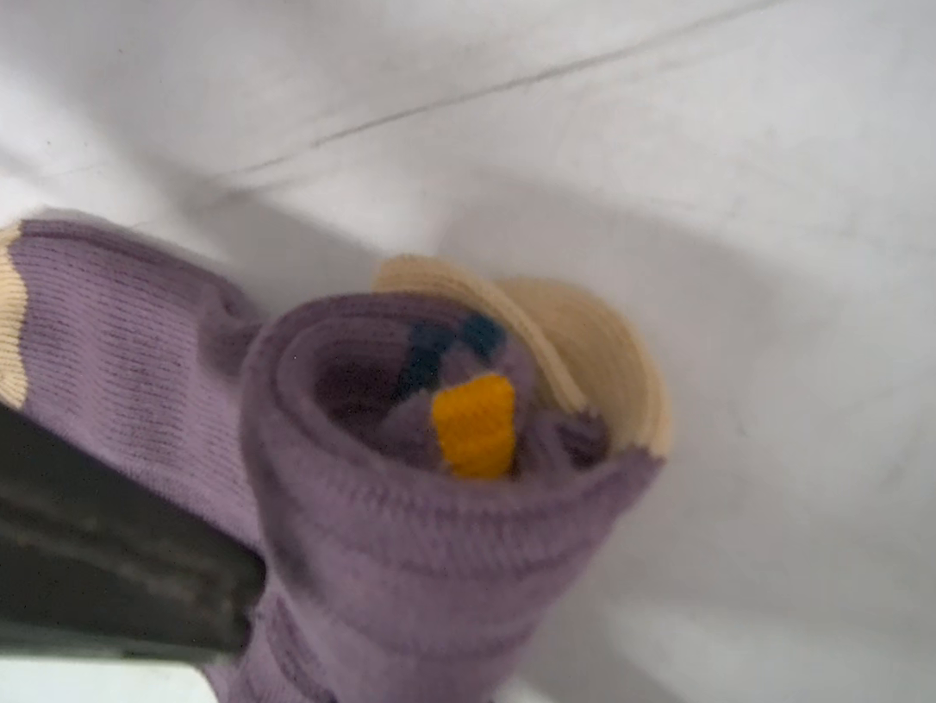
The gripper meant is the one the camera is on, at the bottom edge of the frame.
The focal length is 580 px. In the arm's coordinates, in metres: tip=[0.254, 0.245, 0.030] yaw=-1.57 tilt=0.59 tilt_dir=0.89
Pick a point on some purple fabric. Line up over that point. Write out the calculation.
Purple fabric: pixel (369, 604)
Spot straight below the gripper: (439, 624)
Gap right in the picture ~ 0.011 m, after correcting for the viewing angle (in raw pixels, the point is left of the landing spot)
Gap up in the picture ~ 0.029 m
Picture right, in the arm's axes = (cos(yaw), sin(yaw)) = (cos(-1.57), sin(-1.57)) = (0.001, -1.000)
Picture up, in the arm's axes = (-sin(yaw), cos(yaw)) = (1.000, 0.001)
Move = gap right * picture right + gap up * picture up = 0.011 * (0.001, -1.000) + 0.029 * (1.000, 0.001) = (0.029, -0.011) m
Target = tip + move = (0.254, 0.245) + (0.029, -0.011) = (0.283, 0.234) m
Length of the move = sqrt(0.029**2 + (-0.011)**2) = 0.031 m
Lined up before moving (within 0.02 m)? 0.031 >= 0.02, so no
